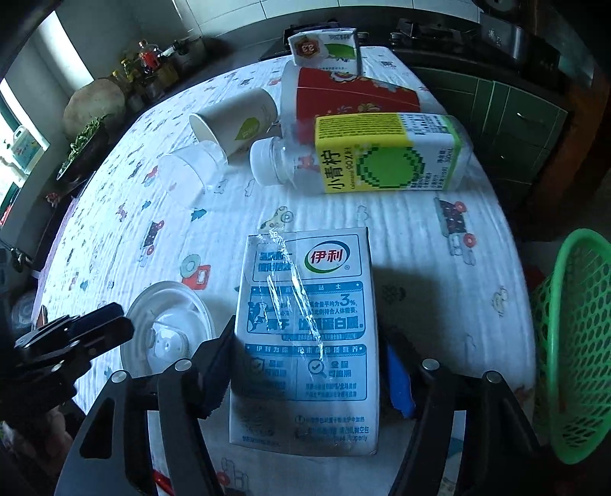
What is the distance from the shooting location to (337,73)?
0.149m

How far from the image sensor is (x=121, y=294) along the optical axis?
19.1cm

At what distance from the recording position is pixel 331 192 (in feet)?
0.584

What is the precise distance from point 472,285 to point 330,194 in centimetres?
12.8

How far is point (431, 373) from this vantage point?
67 millimetres

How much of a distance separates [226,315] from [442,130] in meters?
0.198

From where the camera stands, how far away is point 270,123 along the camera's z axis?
23.2 cm

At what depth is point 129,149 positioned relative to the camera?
0.393 meters

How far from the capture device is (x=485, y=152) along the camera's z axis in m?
0.597

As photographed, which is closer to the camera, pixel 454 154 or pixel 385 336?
pixel 385 336

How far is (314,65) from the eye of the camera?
17.6cm

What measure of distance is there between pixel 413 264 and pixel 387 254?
19mm

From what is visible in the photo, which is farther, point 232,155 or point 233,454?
point 232,155

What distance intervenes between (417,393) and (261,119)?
26.4cm

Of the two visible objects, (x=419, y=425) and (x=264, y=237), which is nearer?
(x=419, y=425)

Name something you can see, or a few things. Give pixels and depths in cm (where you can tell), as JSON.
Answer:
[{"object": "loose straw wrapper", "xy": [290, 290], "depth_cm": 10.4}, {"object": "printed tablecloth", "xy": [420, 237], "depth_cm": 15.0}, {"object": "Yili milk carton", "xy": [305, 340], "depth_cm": 9.2}, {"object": "small drink box", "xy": [328, 48]}, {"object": "green mesh basket", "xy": [573, 343]}, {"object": "lime juice bottle", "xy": [366, 153], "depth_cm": 13.9}]

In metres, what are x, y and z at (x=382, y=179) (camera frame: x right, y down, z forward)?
(0.057, -0.059, 0.159)

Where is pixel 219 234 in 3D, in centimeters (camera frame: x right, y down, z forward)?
(-7.3, -2.1, 19.1)
